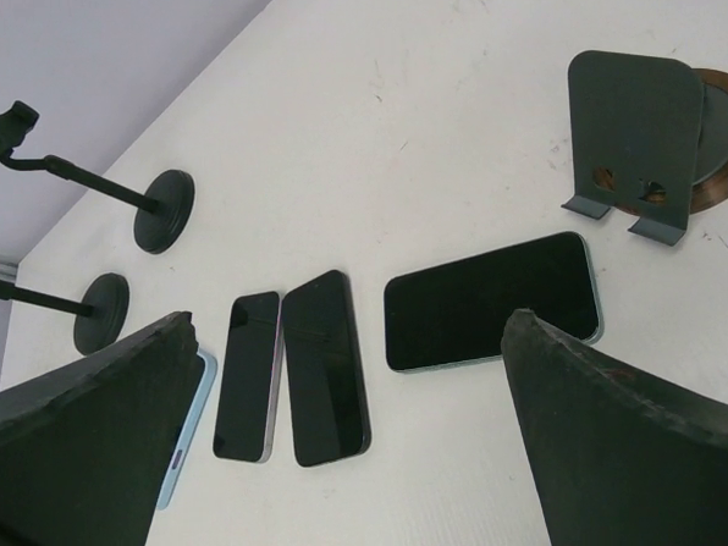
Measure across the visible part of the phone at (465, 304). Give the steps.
Actual size ≈ 14.7 cm
Edges: (384, 318), (594, 284)
Apparent size = √((594 − 384)² + (318 − 284)²) = 213 px
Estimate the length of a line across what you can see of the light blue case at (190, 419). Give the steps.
Actual size ≈ 14.1 cm
Edges: (169, 502), (208, 355)
Apparent size = √((208 − 169)² + (502 − 355)²) = 152 px
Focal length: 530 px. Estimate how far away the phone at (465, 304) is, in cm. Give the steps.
Distance from the camera = focal length × actual size / apparent size = 530 × 14.7 / 213 = 36.6 cm
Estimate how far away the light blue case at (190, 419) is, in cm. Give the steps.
Distance from the camera = focal length × actual size / apparent size = 530 × 14.1 / 152 = 49.2 cm
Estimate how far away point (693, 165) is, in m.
0.259
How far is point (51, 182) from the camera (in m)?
0.888
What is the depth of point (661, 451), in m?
0.074
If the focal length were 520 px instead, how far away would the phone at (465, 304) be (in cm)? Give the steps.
Distance from the camera = focal length × actual size / apparent size = 520 × 14.7 / 213 = 35.9 cm
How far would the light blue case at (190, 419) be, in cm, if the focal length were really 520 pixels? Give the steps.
Distance from the camera = focal length × actual size / apparent size = 520 × 14.1 / 152 = 48.2 cm
